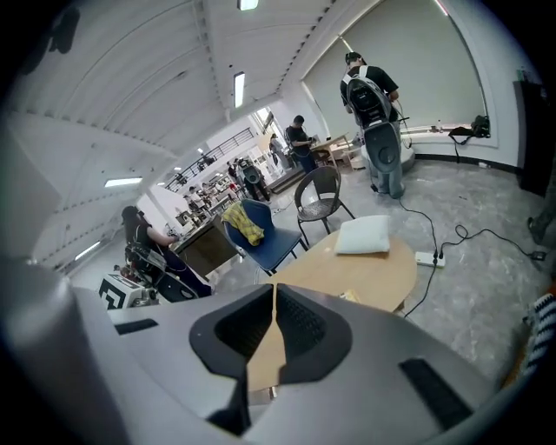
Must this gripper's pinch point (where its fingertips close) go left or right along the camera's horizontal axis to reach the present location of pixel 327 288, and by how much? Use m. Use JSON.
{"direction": "right", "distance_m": 0.213}

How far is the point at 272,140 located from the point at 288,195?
2400mm

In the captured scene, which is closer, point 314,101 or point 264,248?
point 264,248

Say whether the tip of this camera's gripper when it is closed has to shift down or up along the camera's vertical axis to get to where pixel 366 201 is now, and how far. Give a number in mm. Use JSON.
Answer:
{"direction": "up", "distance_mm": 316}

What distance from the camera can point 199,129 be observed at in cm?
311.8

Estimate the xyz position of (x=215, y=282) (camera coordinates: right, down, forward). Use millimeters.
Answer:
(-982, 959, 1844)

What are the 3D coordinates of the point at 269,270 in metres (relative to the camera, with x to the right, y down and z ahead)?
(-0.053, 0.325, 0.842)

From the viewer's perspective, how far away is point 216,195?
4033 millimetres

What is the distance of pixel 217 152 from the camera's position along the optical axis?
4203 millimetres

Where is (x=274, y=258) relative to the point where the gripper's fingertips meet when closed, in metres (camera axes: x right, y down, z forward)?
(-0.012, 0.203, 0.789)

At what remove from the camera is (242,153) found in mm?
4477

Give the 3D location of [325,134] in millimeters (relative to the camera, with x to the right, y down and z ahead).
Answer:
(1333, -2449, 3167)

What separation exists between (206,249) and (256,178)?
2058 mm

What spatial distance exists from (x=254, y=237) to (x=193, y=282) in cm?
115.0

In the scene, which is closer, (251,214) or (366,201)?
(251,214)

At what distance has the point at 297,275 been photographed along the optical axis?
63.1 cm

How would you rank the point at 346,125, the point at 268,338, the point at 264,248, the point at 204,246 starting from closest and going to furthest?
the point at 268,338
the point at 264,248
the point at 204,246
the point at 346,125

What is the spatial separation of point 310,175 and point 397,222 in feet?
3.230

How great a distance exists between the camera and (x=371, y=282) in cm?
40.4

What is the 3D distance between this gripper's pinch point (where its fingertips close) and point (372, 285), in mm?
488

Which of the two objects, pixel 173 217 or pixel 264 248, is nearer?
pixel 264 248

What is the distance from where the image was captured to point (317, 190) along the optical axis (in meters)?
1.353

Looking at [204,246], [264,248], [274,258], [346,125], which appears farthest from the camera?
[346,125]

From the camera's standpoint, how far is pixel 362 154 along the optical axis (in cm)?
175.1

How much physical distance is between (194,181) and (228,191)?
1.480 meters

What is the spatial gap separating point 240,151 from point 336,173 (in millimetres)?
4454

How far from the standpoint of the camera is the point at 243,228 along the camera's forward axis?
3.537 feet
